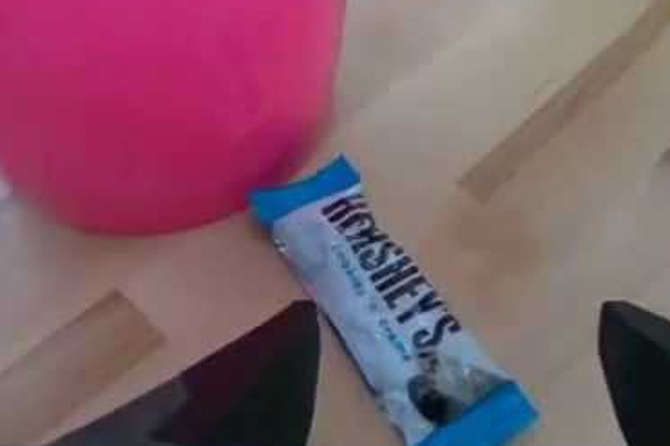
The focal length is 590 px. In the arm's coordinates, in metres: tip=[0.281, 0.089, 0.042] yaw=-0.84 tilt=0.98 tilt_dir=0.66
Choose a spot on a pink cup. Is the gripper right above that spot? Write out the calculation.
Pink cup: at (114, 55)
Where the gripper would land: (432, 399)
Error right in the image ≈ -0.067 m
Error up in the image ≈ 0.042 m
Image right, in the arm's axes = (cos(yaw), sin(yaw)) = (cos(-0.84), sin(-0.84)) = (0.667, -0.745)
Image up, in the arm's axes = (-sin(yaw), cos(yaw)) = (0.745, 0.667)
Move = error right * image right + error up * image up = -0.067 * (0.667, -0.745) + 0.042 * (0.745, 0.667) = (-0.013, 0.078) m
Goal = tip + move = (0.281, 0.089) + (-0.013, 0.078) = (0.268, 0.167) m
Length of the move = sqrt((-0.013)^2 + 0.078^2) = 0.079 m
Lined up (within 0.02 m)? 0.079 >= 0.02, so no
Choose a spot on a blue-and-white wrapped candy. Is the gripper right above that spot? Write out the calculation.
Blue-and-white wrapped candy: at (395, 318)
Where the gripper would land: (432, 399)
Error right in the image ≈ -0.009 m
Error up in the image ≈ 0.020 m
Image right, in the arm's axes = (cos(yaw), sin(yaw)) = (cos(-0.84), sin(-0.84)) = (0.667, -0.745)
Image up, in the arm's axes = (-sin(yaw), cos(yaw)) = (0.745, 0.667)
Move = error right * image right + error up * image up = -0.009 * (0.667, -0.745) + 0.020 * (0.745, 0.667) = (0.009, 0.020) m
Goal = tip + move = (0.281, 0.089) + (0.009, 0.020) = (0.290, 0.109) m
Length of the move = sqrt(0.009^2 + 0.020^2) = 0.022 m
Lined up (within 0.02 m)? 0.022 >= 0.02, so no
